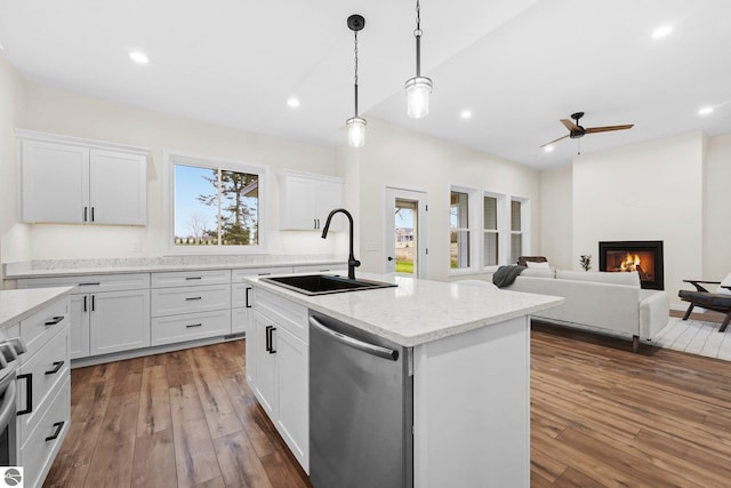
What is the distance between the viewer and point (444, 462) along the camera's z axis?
3.26 ft

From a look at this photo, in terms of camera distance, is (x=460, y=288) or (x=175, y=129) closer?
(x=460, y=288)

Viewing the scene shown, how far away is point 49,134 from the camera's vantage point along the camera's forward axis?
9.73 ft

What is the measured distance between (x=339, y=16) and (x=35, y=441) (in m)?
2.93

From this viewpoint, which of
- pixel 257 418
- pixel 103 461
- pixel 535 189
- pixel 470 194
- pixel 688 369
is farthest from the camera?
pixel 535 189

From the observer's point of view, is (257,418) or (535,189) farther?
(535,189)

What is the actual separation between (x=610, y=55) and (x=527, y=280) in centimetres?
250

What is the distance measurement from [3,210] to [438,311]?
12.1 feet

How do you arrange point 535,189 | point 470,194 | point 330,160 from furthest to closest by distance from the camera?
1. point 535,189
2. point 470,194
3. point 330,160

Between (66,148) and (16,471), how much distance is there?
10.6 ft

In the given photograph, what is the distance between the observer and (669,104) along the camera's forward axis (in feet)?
13.4

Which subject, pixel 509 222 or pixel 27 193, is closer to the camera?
pixel 27 193

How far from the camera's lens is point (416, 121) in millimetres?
4664

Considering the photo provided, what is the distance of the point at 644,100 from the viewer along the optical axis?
12.9 feet

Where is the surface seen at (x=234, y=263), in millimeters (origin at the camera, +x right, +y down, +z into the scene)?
(-1751, 260, 4156)

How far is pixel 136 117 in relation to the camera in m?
3.64

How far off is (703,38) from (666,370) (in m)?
2.95

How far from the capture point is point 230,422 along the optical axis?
80.4 inches

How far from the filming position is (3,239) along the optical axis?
2.65 metres

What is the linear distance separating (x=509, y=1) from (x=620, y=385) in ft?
9.78

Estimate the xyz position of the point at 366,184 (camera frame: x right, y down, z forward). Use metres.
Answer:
(0.01, -0.86, 4.48)

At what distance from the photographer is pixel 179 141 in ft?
12.9

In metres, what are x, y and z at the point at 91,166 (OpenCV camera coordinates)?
(-2.80, -0.79, 3.18)
